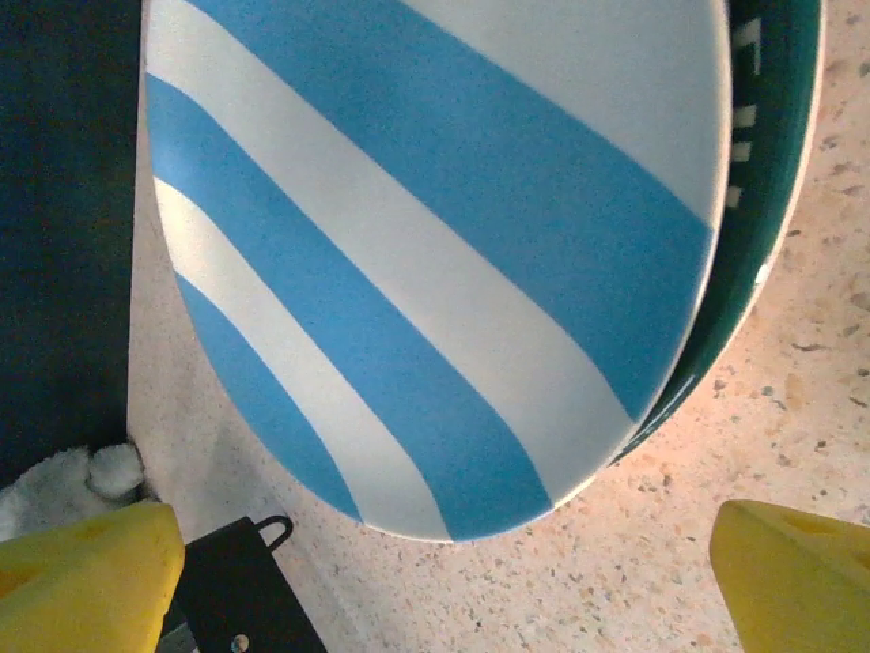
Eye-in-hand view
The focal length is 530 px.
**In the end effector's frame, what displacement reaches the green bowl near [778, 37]?**
right 4.9cm, up 7.7cm, forward 2.1cm

**Where does the striped plate near [439, 211] sit relative to the end effector, in its frame, along all three axes?**
left 0.1cm, up 4.1cm, forward 6.3cm

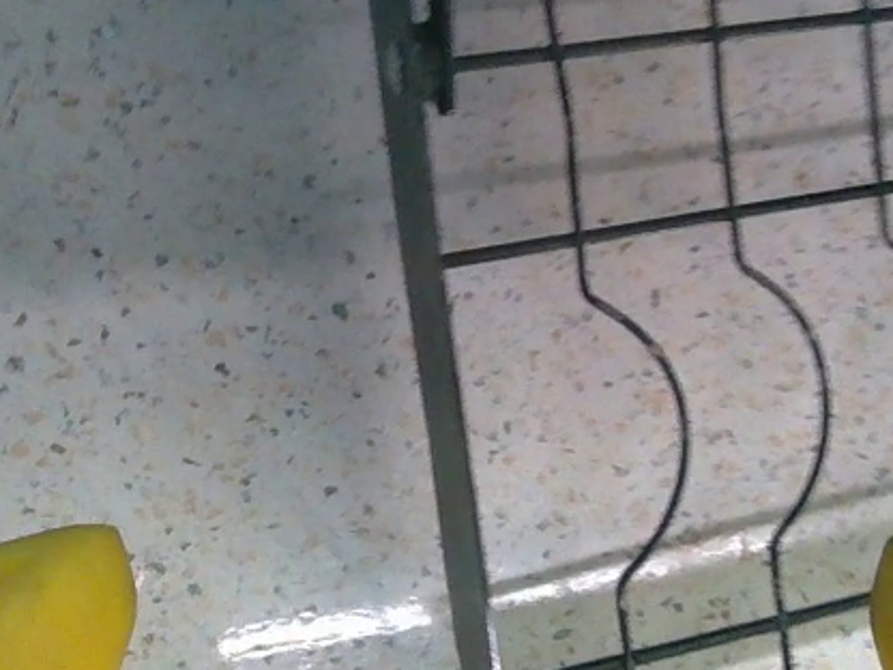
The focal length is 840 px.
**In the end effector's frame, what displacement reaches the dish rack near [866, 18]?**
right 8.9cm, up 3.5cm, forward 14.4cm

